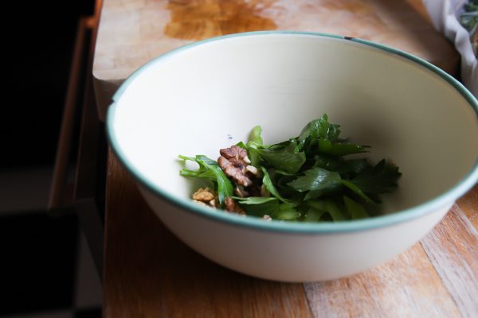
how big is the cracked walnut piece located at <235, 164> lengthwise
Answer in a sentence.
I make the cracked walnut piece located at <235, 164> about 2.8 cm.
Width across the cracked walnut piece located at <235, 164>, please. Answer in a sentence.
It measures about 1.8 cm.
